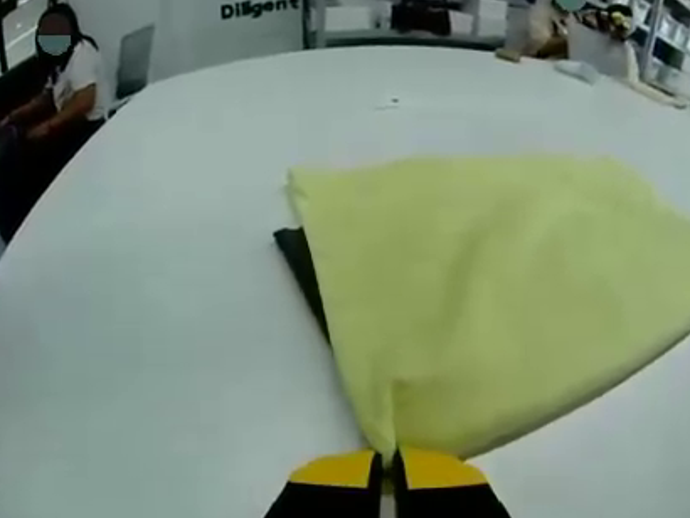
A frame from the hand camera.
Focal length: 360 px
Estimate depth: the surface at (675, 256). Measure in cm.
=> About 19.1 centimeters.
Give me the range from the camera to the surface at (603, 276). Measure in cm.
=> Around 17.6 centimeters.
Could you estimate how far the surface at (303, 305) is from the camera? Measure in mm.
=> I'd estimate 181 millimeters.
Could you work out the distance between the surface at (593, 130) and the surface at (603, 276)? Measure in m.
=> That's roughly 0.367 meters.
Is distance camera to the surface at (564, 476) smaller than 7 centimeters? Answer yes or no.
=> No.
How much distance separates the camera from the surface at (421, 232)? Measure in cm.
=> Roughly 20.9 centimeters from the viewpoint.
